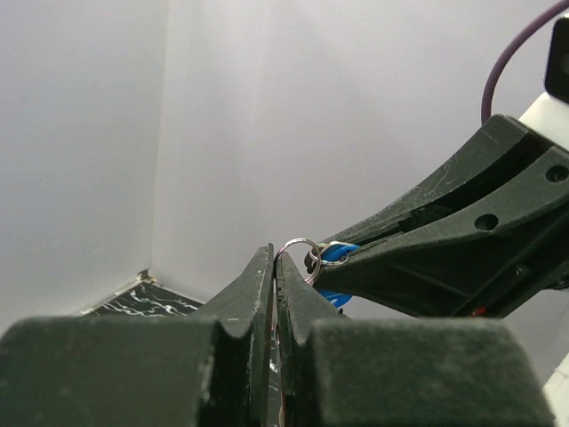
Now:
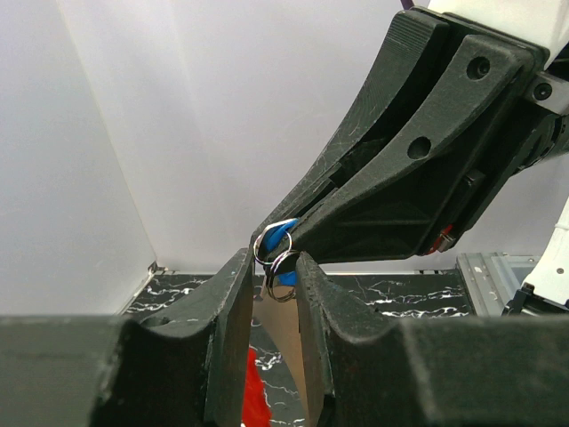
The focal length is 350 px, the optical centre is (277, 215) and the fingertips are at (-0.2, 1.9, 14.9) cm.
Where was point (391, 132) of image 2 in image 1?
[460, 206]
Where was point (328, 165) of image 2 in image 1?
[399, 212]
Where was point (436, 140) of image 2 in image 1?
[503, 220]
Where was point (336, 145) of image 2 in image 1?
[411, 199]
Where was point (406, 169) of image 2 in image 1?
[470, 236]
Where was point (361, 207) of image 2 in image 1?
[415, 258]
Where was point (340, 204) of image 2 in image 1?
[402, 245]
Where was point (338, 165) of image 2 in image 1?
[408, 214]
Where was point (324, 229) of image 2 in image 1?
[379, 262]
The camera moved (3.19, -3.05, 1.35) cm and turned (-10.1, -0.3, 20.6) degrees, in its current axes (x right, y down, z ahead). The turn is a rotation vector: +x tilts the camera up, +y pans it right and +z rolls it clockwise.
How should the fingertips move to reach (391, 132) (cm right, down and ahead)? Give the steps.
Same point in image 1: (460, 206)
Lens distortion: small
Corrected for the turn = (460, 206) rotated by (10.1, 0.3, -20.6) degrees = (442, 77)
Parallax in y = 77 − 132 = -55 px
Pixels from centre = 77 − 215 = -138 px
Depth = (focal length × move down − pixels from centre × move ahead) ÷ parallax = (350 × (-3.05) − (-138) × 1.35) ÷ (-55) = (-1067.5 − (-186.3)) ÷ (-55) = -881.2 ÷ (-55) = 16.0 cm
Right of the camera = (x − centre x) × depth ÷ focal length = (391 − 277) × 16.0 ÷ 350 = 5.2 cm
Down from the camera = (y − centre y) × depth ÷ focal length = (132 − 215) × 16.0 ÷ 350 = -3.8 cm
From the fingertips = (right, down, depth) − fingertips = (5.2, -3.8, 16.0) − (-0.2, 1.9, 14.9) = (5.4, -5.7, 1.1) cm
If I closed now, would that point be between the fingertips? no
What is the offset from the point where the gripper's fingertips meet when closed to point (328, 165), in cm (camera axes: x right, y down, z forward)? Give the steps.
Same point in image 1: (399, 212)
Lens distortion: small
Corrected for the turn = (399, 212) rotated by (10.1, 0.3, -20.6) degrees = (384, 106)
Parallax in y = 106 − 165 = -59 px
Pixels from centre = 106 − 215 = -109 px
Depth = (focal length × move down − pixels from centre × move ahead) ÷ parallax = (350 × (-3.05) − (-109) × 1.35) ÷ (-59) = (-1067.5 − (-147.15)) ÷ (-59) = -920.35 ÷ (-59) = 15.6 cm
Right of the camera = (x − centre x) × depth ÷ focal length = (328 − 277) × 15.6 ÷ 350 = 2.3 cm
Down from the camera = (y − centre y) × depth ÷ focal length = (165 − 215) × 15.6 ÷ 350 = -2.2 cm
From the fingertips = (right, down, depth) − fingertips = (2.3, -2.2, 15.6) − (-0.2, 1.9, 14.9) = (2.5, -4.1, 0.7) cm
If I closed now, would that point be between the fingertips? no
